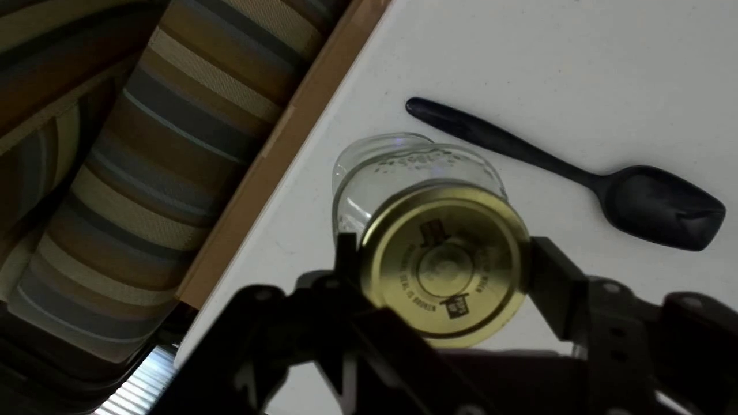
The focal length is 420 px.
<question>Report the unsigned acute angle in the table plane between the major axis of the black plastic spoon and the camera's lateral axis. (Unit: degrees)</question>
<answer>23</answer>
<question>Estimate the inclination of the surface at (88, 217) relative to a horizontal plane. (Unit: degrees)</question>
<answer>14</answer>
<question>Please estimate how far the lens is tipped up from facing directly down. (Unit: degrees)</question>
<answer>14</answer>
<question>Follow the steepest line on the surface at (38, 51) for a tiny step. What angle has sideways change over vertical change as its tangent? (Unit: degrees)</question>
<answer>29</answer>
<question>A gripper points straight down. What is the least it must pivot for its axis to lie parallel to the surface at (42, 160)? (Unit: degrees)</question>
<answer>7</answer>
